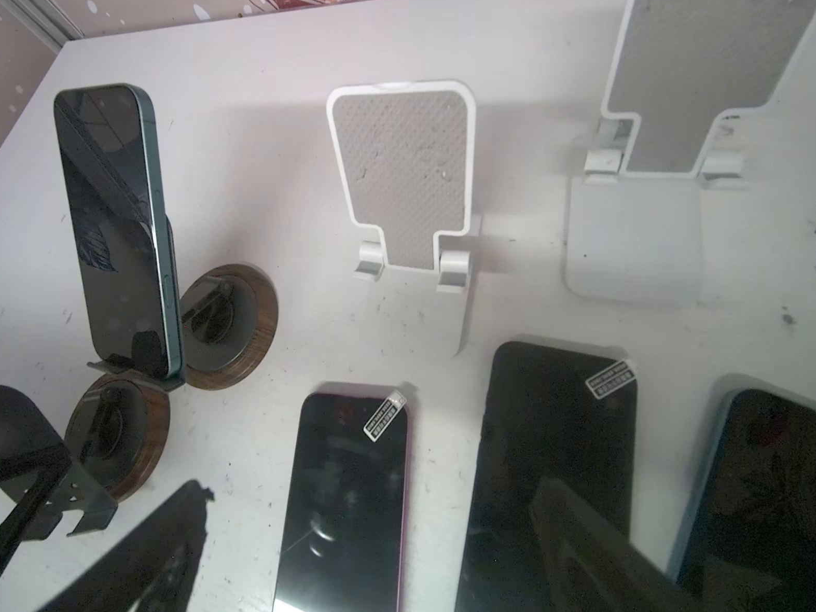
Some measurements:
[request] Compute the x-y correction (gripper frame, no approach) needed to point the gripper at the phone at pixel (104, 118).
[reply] 13.4 centimetres to the left and 8.4 centimetres up
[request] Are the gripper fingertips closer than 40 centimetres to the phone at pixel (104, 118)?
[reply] yep
